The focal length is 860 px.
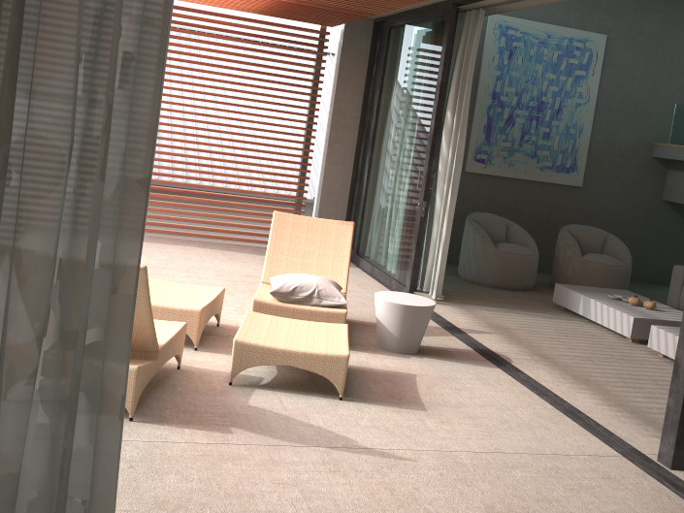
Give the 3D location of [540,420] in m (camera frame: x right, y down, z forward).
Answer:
(1.23, 1.01, 5.41)

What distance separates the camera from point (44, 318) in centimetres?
189

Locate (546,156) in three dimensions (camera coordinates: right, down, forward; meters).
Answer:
(2.72, -1.33, 11.30)

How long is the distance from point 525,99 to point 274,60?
3.34m

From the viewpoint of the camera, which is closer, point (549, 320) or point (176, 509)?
point (176, 509)

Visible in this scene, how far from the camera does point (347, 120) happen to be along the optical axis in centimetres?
1053

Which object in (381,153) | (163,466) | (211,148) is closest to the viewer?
(163,466)

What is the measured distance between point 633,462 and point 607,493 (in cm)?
56

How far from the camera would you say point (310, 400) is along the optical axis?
516cm

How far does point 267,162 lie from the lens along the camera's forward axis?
14.2m

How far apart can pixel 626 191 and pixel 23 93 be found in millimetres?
10904

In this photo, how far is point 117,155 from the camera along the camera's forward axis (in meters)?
1.96

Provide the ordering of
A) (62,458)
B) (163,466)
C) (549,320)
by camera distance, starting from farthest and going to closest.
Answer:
(549,320) > (163,466) > (62,458)

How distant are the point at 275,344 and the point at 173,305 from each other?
96cm

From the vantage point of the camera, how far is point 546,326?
8186 mm

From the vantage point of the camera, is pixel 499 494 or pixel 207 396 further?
pixel 207 396

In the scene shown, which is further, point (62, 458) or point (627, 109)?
point (627, 109)

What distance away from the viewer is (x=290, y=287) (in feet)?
20.9

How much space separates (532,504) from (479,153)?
740 cm

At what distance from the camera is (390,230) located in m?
9.18

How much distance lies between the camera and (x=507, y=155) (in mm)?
11151

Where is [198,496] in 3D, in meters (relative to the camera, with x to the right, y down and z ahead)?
(-0.61, 1.01, 3.73)

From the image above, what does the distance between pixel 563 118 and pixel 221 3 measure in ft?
15.7
